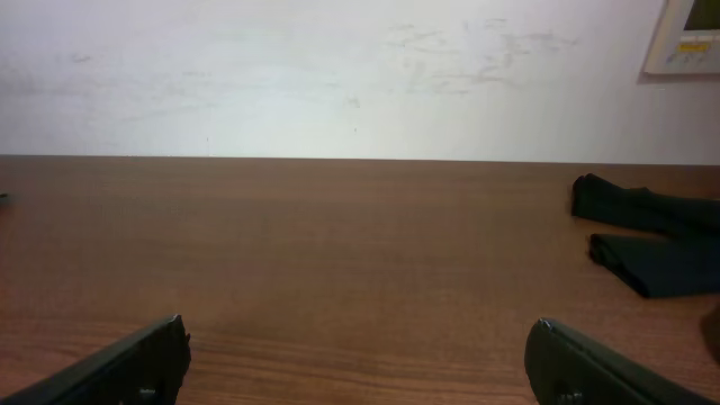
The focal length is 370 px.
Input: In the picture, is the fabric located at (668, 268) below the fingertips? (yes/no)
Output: no
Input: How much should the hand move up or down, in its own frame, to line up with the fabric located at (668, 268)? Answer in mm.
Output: down 136 mm
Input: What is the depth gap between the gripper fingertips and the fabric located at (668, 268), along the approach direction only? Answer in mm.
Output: 226 mm
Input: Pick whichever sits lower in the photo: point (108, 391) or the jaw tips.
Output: point (108, 391)
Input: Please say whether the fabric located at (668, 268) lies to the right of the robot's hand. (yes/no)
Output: yes
